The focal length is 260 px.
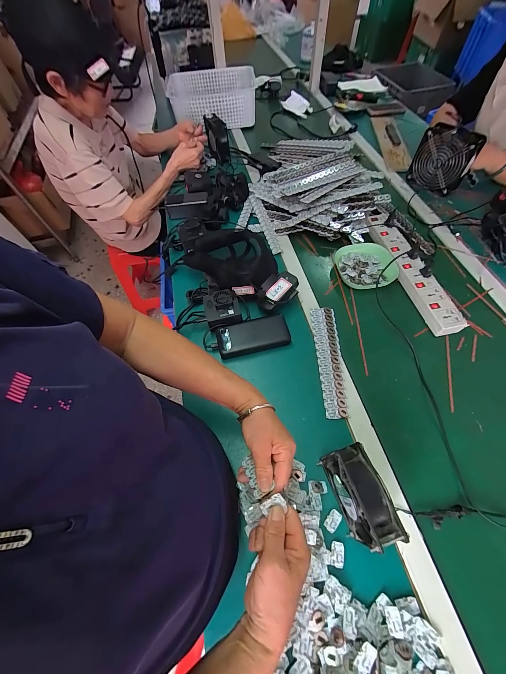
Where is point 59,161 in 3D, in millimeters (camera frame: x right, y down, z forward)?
(-558, -506, 753)

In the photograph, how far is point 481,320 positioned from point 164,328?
66.5 centimetres

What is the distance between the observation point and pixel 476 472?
1.444ft

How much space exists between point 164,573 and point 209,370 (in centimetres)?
20.7

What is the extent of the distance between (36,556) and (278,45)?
6.617 feet

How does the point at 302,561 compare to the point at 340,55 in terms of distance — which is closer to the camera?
the point at 302,561

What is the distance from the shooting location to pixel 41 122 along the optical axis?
0.71 meters

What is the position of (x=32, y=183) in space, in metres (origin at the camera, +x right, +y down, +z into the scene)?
(-1.171, -0.813, 1.385)

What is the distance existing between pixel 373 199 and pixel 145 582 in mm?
862

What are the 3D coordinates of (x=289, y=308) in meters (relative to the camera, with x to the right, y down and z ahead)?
(0.084, -0.067, 0.605)

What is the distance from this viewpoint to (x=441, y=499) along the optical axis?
42.0cm

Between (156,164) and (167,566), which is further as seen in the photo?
(156,164)

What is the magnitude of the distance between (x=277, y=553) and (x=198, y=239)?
0.66 meters

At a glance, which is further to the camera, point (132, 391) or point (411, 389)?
point (411, 389)

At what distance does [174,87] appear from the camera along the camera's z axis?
3.533ft

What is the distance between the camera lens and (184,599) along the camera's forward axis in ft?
0.70

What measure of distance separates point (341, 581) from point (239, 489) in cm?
18.7

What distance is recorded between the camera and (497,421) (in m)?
0.47

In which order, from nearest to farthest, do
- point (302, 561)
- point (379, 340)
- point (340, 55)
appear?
point (302, 561)
point (379, 340)
point (340, 55)

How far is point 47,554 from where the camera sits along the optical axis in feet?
0.49

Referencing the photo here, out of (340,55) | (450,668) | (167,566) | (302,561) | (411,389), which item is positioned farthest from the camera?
(340,55)

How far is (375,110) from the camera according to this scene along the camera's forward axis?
1.01m

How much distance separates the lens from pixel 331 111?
104.6cm
